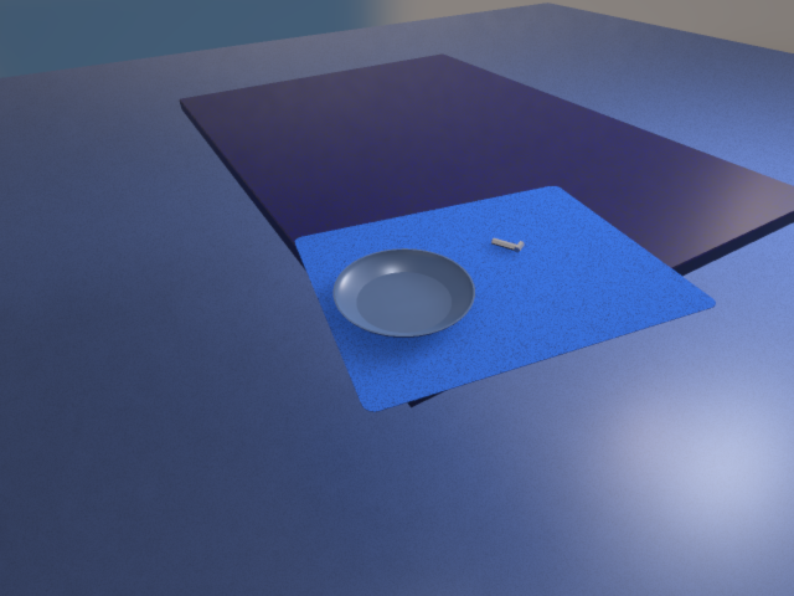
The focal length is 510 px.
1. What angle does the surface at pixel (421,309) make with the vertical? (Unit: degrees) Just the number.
90
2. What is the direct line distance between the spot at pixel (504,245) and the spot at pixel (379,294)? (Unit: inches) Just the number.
8
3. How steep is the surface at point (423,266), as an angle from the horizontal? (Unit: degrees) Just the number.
32
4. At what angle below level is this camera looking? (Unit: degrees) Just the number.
39
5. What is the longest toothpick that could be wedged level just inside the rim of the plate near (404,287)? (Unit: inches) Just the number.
7
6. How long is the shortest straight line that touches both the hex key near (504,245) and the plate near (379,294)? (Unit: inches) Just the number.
4
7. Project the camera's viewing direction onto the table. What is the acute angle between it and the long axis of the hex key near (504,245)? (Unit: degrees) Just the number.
58
